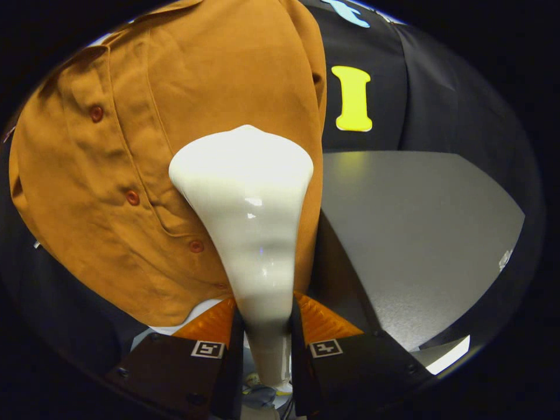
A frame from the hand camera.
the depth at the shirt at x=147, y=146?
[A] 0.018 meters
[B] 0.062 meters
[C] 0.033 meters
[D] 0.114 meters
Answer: D
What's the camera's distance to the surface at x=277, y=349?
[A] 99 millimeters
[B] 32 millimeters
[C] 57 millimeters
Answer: A
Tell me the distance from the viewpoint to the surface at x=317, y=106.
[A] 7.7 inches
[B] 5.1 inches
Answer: B
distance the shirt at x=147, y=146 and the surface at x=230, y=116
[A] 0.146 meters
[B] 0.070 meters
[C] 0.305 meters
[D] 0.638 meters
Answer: B
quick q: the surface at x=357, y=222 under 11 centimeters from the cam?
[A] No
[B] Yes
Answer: A
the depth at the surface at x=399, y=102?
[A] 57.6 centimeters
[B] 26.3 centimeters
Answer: A
